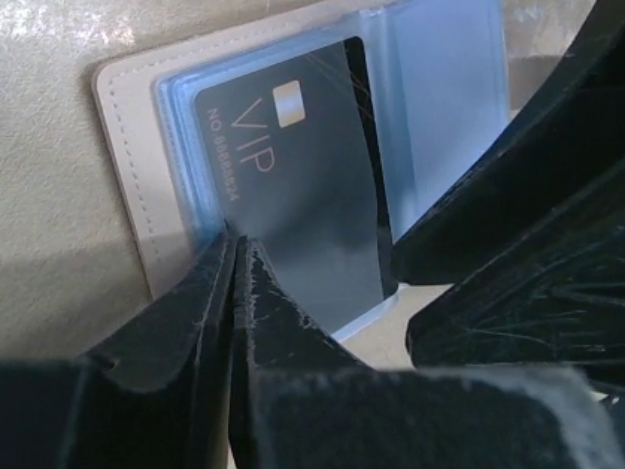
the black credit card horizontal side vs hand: right
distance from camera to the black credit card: 16.5 centimetres
